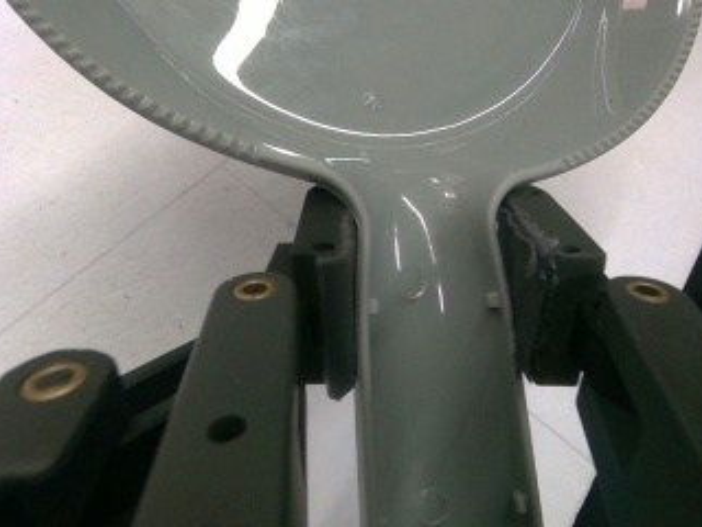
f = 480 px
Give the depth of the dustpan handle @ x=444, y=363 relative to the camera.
8.5 centimeters
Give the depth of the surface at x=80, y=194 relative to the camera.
19.7 centimeters
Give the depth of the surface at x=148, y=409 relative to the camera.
7.0 centimeters
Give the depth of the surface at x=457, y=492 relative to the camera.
7.7 centimeters
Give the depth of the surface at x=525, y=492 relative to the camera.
7.7 centimeters
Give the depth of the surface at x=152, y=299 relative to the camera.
18.1 centimeters
